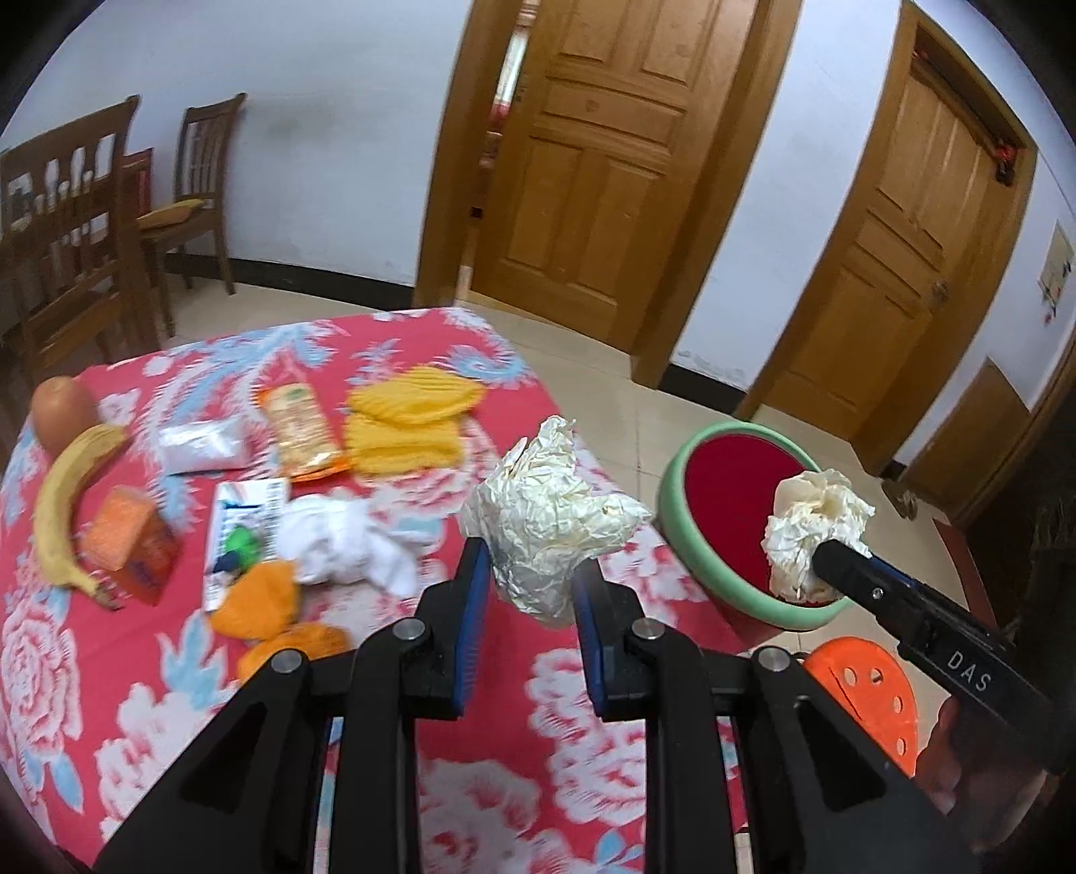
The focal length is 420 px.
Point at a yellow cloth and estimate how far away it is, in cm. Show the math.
Position in the image: (424, 396)
Edge pixels: (363, 414), (471, 380)
Span in the image = sqrt((471 - 363)**2 + (414 - 380)**2) = 113 px
True span ~ 8.6 cm
Depth = focal length * true span / span in the image = 420 * 8.6 / 113 = 32.0 cm
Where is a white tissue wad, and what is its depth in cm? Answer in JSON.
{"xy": [816, 508], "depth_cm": 16.1}
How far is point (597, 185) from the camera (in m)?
1.319
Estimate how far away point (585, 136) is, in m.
1.209
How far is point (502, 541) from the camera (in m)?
0.112
